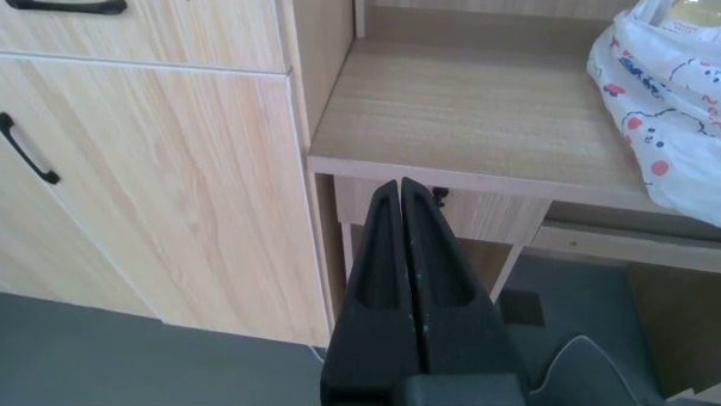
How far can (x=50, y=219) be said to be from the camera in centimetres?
67.7

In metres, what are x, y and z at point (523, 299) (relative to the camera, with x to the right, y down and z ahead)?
(0.471, 0.279, 1.116)

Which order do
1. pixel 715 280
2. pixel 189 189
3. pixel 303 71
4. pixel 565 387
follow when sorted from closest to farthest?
pixel 303 71 < pixel 189 189 < pixel 715 280 < pixel 565 387

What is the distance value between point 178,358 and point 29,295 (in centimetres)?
40.1

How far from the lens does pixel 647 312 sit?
1052mm

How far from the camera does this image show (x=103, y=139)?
0.520 m

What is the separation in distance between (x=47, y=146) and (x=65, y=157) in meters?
0.024

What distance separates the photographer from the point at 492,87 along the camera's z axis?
23.52 inches

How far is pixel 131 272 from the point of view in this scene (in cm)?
78.1

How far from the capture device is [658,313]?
3.313 ft

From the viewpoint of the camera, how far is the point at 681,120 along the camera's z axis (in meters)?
0.448

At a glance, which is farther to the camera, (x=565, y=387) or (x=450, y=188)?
(x=565, y=387)

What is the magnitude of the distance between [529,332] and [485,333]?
113.1 centimetres

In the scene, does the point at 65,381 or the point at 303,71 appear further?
the point at 65,381

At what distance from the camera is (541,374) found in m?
0.992

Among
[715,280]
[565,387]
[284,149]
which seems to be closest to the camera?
[284,149]

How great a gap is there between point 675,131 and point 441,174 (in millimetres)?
265

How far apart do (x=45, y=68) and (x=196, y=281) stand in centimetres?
44.7

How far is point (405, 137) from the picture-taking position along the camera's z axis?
1.714 feet

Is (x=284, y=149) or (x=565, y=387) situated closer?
(x=284, y=149)

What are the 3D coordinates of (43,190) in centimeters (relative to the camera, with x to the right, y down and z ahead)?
(-50.5, -2.0, 61.9)

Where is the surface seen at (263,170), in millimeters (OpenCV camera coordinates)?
(-129, -43, 524)

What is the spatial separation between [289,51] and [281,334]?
688 millimetres
